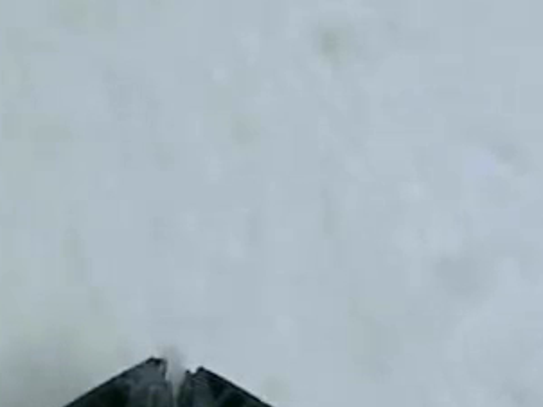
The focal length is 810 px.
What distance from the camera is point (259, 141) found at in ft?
0.589

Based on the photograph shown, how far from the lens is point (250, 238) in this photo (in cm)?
17.1

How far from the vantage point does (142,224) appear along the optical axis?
0.173 m

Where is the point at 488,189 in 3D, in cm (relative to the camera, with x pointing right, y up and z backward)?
(4.5, 0.3, -17.5)

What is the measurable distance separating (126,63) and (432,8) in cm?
7.0

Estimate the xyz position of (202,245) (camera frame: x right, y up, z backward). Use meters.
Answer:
(-0.015, -0.009, -0.171)

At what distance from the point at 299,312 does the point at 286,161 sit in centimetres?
3.4

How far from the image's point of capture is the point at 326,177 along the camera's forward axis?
17.6cm

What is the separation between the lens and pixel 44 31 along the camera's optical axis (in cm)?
19.0

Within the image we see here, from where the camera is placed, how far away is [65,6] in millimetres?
193

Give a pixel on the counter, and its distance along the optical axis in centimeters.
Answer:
(383,125), 18.1 centimeters

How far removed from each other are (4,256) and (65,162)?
0.081 ft

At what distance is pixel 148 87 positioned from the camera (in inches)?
7.27

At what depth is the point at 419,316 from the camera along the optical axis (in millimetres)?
165

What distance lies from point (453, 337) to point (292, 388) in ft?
0.112
